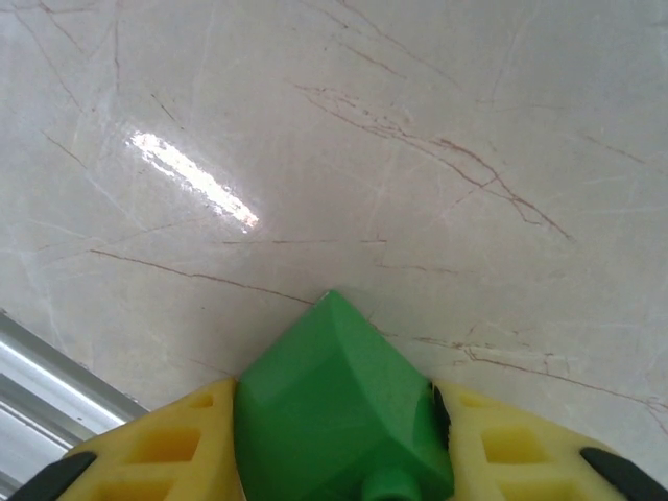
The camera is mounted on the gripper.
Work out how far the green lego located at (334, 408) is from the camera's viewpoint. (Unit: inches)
2.7 in
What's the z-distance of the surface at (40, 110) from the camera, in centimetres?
7.8 cm
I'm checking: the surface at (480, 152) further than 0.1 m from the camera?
no
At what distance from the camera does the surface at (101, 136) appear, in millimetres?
79 mm
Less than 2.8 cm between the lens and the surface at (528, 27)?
no
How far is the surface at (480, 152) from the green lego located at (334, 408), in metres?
0.052 m
